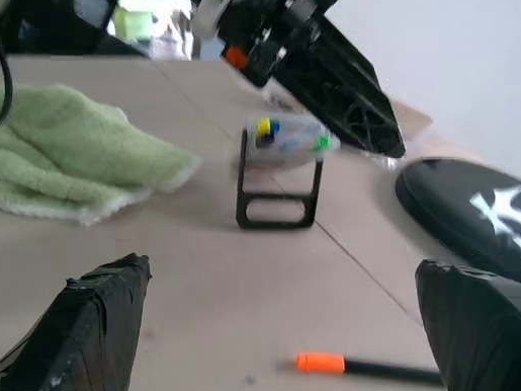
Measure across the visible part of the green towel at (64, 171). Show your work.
Real size ≈ 11.6 cm
Edges: (37, 216), (105, 106)
Apparent size = √((105 - 37)² + (216 - 106)²) = 129 px
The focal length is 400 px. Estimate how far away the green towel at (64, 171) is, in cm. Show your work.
Depth = focal length × real size / apparent size = 400 × 11.6 / 129 = 36.0 cm
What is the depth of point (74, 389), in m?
0.061
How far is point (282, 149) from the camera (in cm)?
31.1
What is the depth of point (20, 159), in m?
0.327
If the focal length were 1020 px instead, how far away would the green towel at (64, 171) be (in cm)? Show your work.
Depth = focal length × real size / apparent size = 1020 × 11.6 / 129 = 91.7 cm
